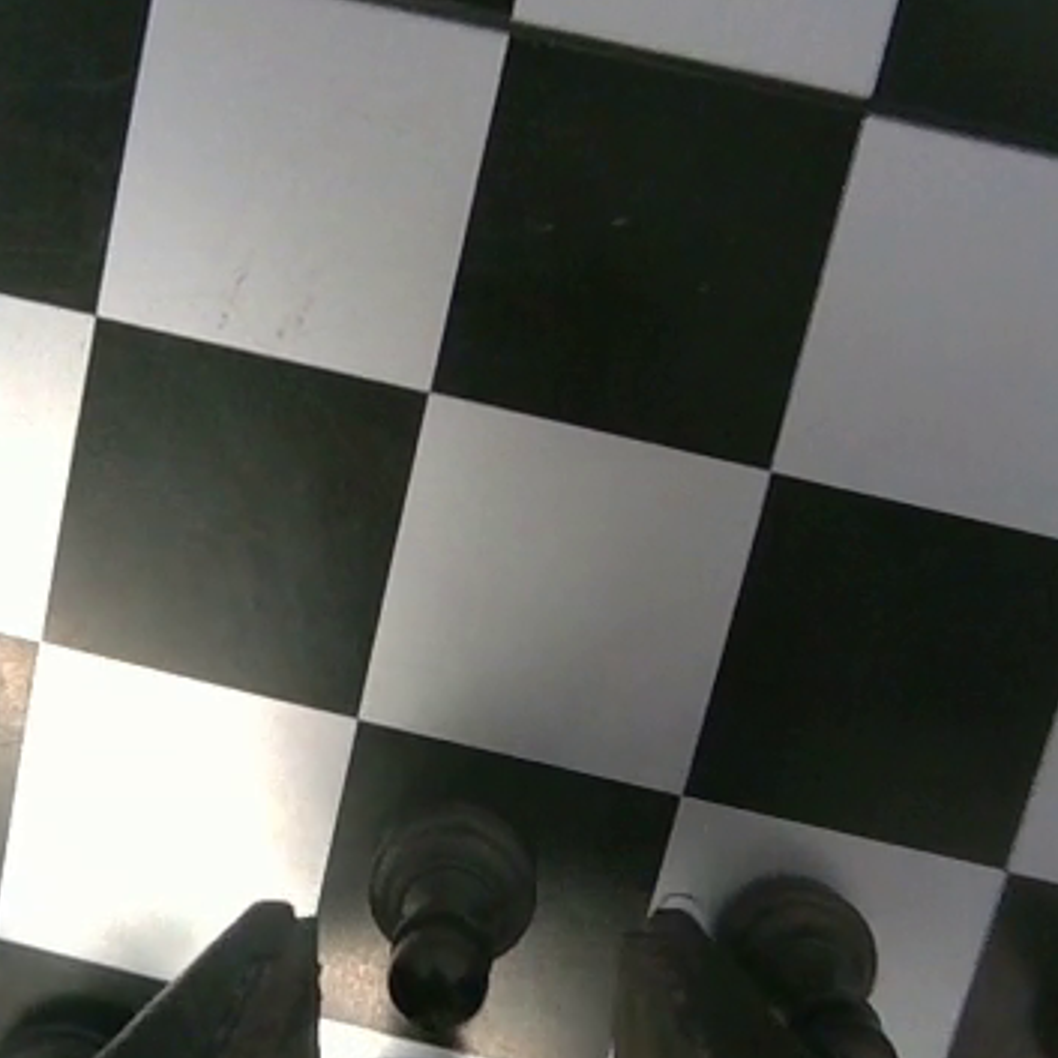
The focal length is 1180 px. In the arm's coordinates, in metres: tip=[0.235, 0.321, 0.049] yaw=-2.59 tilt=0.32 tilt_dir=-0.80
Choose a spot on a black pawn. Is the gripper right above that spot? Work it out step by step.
Black pawn: at (454, 879)
Going straight down, the gripper lands at: (479, 971)
Error right in the image: about -0.003 m
Error up in the image: about 0.004 m
Image right, in the arm's axes = (cos(yaw), sin(yaw)) = (cos(-2.59), sin(-2.59)) = (-0.852, -0.524)
Image up, in the arm's axes = (-sin(yaw), cos(yaw)) = (0.524, -0.852)
Move = error right * image right + error up * image up = -0.003 * (-0.852, -0.524) + 0.004 * (0.524, -0.852) = (0.005, -0.002) m
New position = tip + move = (0.235, 0.321) + (0.005, -0.002) = (0.240, 0.319) m
Distance to move = sqrt(0.005^2 + (-0.002)^2) = 0.005 m
Lined up (within 0.02 m)? 0.005 < 0.02, so yes
